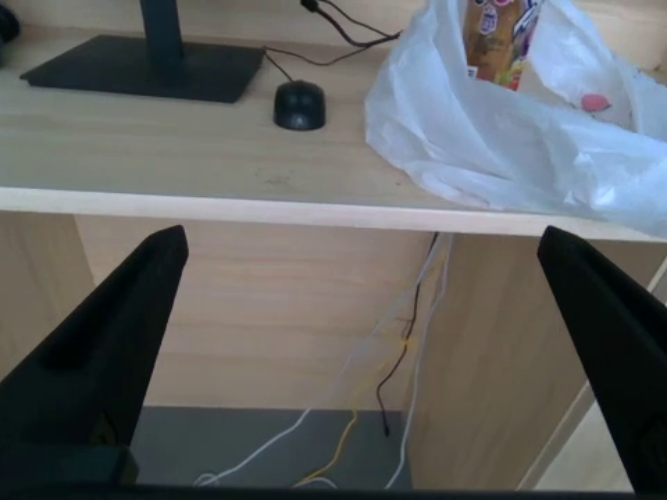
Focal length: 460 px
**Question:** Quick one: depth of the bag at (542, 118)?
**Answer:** Somewhere near 26.8 cm.

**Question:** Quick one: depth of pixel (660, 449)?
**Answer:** Somewhere near 8.1 cm.

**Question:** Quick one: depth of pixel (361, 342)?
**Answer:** Somewhere near 108.0 cm.

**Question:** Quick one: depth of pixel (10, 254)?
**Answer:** Somewhere near 70.0 cm.

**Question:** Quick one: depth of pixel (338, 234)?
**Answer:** Somewhere near 90.8 cm.

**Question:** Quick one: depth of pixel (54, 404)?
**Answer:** Somewhere near 7.1 cm.

